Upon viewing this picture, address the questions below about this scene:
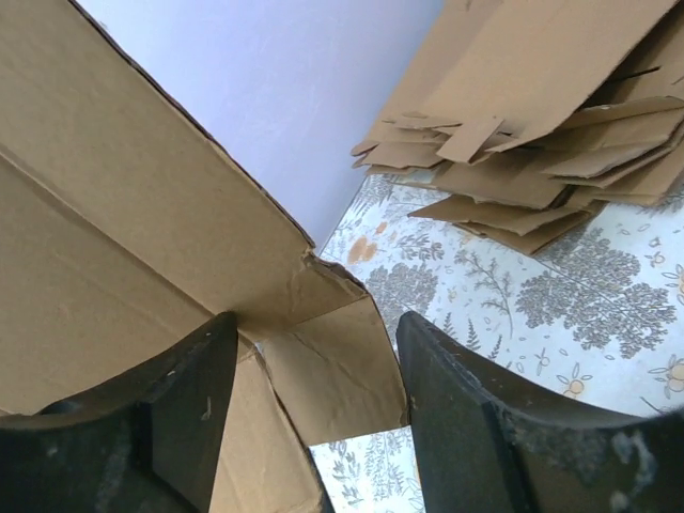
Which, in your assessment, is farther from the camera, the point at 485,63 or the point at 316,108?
the point at 316,108

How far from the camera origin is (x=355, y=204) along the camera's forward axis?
780mm

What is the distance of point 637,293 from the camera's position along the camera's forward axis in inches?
12.19

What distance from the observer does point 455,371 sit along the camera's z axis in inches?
3.61

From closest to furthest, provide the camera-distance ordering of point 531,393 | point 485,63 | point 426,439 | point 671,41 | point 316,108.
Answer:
point 531,393 → point 426,439 → point 671,41 → point 485,63 → point 316,108

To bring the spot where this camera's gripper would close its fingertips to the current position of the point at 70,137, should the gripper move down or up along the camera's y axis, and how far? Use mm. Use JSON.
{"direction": "up", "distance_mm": 51}

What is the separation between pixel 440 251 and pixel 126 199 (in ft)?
1.387

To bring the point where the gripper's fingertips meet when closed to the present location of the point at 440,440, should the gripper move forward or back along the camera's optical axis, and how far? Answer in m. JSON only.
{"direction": "back", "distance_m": 0.050}

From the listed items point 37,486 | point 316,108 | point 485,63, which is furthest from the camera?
point 316,108

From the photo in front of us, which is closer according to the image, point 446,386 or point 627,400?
point 446,386

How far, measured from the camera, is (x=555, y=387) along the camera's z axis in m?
0.325

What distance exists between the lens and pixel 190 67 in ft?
2.466

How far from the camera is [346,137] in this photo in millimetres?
860

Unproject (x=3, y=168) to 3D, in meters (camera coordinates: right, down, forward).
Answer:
(-0.091, -0.024, 0.119)

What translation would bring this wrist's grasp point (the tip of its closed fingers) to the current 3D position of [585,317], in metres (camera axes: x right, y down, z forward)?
(0.179, 0.023, 0.182)

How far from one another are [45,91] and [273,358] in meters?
0.099

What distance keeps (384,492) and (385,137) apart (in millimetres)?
520

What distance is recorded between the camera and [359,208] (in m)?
0.753

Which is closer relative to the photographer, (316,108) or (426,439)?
(426,439)

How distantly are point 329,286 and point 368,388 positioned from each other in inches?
1.37

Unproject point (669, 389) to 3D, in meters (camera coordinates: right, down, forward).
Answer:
(0.185, 0.075, 0.267)

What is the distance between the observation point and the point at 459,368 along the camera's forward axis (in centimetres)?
9.3

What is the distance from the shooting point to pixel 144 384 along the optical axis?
0.272 ft

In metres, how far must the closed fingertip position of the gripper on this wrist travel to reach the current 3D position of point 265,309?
0.017

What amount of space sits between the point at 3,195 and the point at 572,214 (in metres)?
0.371

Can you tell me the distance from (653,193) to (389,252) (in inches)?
13.11

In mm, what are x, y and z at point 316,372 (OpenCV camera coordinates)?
(-8, 37, 148)
